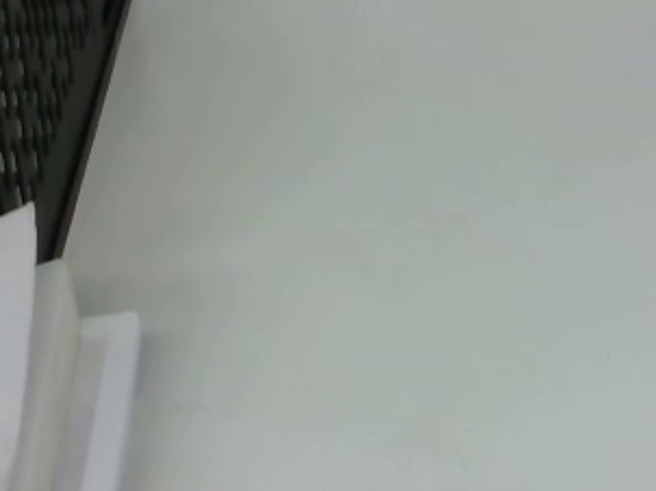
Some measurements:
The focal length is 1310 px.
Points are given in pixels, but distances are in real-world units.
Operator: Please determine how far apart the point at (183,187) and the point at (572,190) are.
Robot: approx. 13.2 centimeters
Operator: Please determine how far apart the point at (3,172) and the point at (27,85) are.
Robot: approx. 4.4 centimeters
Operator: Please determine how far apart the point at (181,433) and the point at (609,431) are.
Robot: approx. 11.5 centimeters
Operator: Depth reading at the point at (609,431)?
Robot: approx. 34.5 centimeters
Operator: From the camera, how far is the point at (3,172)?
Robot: approx. 38.0 centimeters
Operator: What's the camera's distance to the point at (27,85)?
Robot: approx. 41.3 centimeters
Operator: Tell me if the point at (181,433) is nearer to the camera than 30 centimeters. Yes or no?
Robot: no
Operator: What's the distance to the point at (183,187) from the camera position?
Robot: approx. 45.7 centimeters
